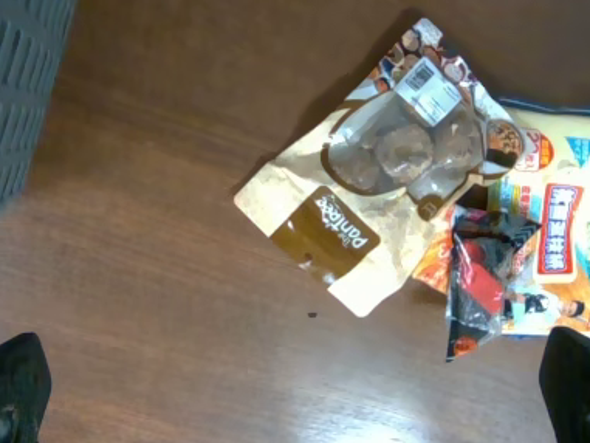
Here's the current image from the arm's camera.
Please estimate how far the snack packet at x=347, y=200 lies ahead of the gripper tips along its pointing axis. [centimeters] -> About 29.7 centimeters.
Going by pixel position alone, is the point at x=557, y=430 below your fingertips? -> Yes.
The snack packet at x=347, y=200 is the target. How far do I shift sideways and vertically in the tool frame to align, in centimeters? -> It's 3.9 centimeters to the right and 12.6 centimeters down.
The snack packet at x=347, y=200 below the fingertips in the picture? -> No.
